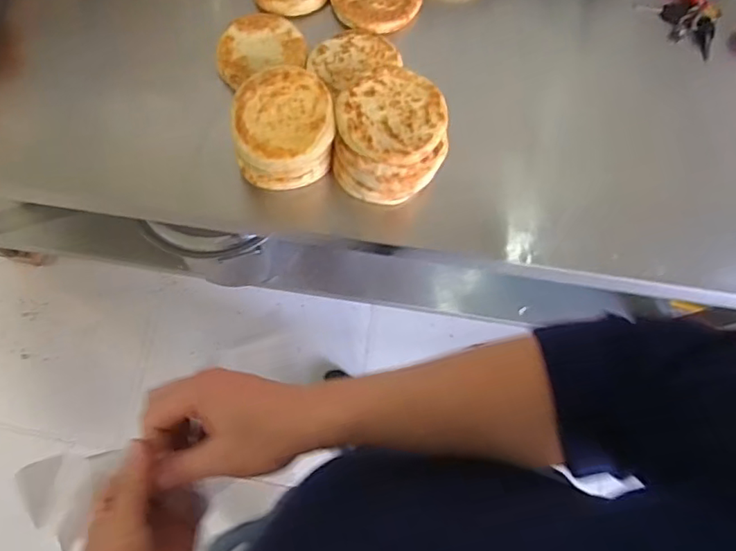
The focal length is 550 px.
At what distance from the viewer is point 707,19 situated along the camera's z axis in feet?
2.684

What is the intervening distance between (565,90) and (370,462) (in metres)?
0.762

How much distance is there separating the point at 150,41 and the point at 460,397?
42.00 inches

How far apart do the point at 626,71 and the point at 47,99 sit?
910 mm

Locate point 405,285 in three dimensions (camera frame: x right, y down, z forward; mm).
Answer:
(83, 20, 1351)

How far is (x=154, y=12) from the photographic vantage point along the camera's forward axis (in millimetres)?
1097

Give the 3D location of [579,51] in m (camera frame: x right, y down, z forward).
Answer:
(0.339, -0.367, 0.924)

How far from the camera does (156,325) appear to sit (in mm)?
1536

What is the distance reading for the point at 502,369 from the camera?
400mm

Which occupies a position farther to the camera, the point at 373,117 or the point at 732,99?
the point at 732,99

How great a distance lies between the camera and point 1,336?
1.523m

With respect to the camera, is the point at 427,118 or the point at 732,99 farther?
the point at 732,99

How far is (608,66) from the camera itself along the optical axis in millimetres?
922

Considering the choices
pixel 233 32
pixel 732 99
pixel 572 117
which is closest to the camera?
pixel 233 32

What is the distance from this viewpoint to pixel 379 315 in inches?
63.32

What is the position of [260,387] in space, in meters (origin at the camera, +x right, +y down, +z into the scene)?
(-0.078, 0.079, 0.397)

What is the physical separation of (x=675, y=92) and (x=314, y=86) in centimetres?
59.1

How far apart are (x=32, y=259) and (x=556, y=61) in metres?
1.473

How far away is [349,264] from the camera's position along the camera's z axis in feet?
4.409

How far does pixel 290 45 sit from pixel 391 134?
0.828ft

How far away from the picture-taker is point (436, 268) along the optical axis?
4.333 ft

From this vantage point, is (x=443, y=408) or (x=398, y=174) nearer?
(x=443, y=408)

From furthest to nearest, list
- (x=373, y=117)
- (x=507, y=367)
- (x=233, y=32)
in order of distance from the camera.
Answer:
(x=233, y=32) > (x=373, y=117) > (x=507, y=367)
